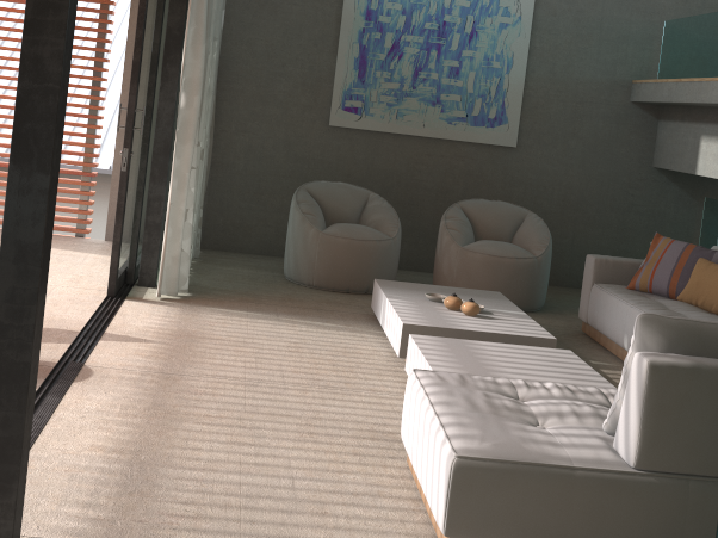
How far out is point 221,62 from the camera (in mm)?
9210

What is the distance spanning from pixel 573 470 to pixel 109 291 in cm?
417

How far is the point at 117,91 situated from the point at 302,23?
17.3ft

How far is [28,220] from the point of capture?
299 centimetres

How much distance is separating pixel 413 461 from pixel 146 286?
150 inches

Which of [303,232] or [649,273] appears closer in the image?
[649,273]

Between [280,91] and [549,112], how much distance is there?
2457 mm

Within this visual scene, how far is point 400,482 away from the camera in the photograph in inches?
167

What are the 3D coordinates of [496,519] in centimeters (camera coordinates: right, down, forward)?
(44, 80, 350)

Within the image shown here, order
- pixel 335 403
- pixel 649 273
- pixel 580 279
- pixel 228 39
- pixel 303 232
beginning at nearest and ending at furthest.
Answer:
pixel 335 403, pixel 649 273, pixel 303 232, pixel 228 39, pixel 580 279

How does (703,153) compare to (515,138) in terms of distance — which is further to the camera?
(515,138)

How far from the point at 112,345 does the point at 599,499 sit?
10.2 feet

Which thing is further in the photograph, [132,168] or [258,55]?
[258,55]

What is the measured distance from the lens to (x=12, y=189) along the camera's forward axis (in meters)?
2.97

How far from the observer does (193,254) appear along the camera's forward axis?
872 cm

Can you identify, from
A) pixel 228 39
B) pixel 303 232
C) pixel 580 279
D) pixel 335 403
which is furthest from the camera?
pixel 580 279

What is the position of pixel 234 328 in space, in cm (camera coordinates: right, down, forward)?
(-76, 36, 652)

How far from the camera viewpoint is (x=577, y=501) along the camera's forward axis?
352cm

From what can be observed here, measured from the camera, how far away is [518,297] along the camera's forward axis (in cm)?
820

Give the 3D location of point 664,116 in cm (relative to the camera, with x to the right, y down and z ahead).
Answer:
(278, -139, 954)

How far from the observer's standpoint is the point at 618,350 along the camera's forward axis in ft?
23.0

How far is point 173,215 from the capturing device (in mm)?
7081

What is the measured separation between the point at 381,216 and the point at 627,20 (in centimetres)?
308
